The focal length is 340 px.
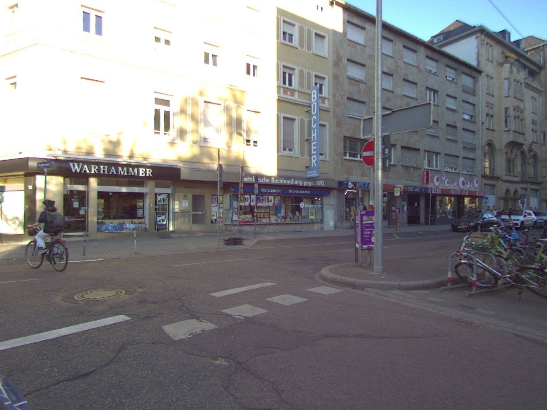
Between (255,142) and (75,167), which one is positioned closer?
(75,167)

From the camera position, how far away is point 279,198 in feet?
72.2

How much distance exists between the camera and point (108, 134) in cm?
1621

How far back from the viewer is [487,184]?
39385 mm

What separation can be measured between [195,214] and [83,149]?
660 cm

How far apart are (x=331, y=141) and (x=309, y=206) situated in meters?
5.18

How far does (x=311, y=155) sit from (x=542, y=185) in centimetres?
4295

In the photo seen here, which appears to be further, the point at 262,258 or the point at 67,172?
the point at 67,172

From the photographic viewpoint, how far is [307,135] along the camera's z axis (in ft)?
77.9

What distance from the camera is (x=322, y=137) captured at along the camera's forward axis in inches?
976

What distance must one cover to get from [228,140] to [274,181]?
3.81m

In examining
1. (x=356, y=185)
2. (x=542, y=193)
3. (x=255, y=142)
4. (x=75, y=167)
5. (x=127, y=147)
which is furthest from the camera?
(x=542, y=193)

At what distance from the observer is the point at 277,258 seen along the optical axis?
10926 millimetres

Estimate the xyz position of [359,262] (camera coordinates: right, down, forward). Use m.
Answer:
(2.40, 1.57, 9.65)

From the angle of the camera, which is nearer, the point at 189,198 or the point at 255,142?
the point at 189,198

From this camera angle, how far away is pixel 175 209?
1904 centimetres

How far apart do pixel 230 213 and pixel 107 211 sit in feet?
24.9

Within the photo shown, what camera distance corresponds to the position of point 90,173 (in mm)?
15226

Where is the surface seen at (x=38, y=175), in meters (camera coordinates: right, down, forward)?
(-10.24, -1.25, 14.51)

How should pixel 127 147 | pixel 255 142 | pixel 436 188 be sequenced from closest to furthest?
pixel 127 147 < pixel 255 142 < pixel 436 188

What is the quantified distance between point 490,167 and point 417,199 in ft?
54.2

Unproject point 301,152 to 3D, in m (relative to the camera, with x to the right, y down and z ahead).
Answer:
(1.86, -3.48, 23.37)

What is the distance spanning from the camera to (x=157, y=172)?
17.0m
